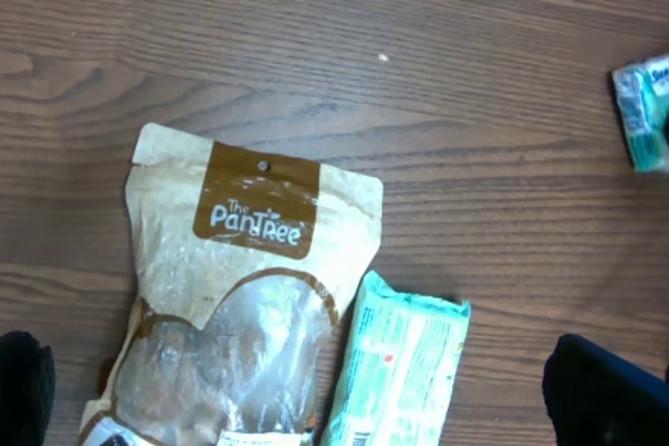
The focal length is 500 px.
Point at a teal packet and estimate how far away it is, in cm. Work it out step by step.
Position in the image: (408, 333)
Opposite edges: (344, 365), (451, 392)
Span in the image = sqrt((451 - 344)^2 + (392 - 365)^2) = 110 px
Physical span: about 7.2 cm
Distance from the camera = focal length * physical span / span in the image = 500 * 7.2 / 110 = 32.7 cm
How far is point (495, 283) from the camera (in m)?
0.34
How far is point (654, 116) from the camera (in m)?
0.34
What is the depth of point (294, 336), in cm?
29.1
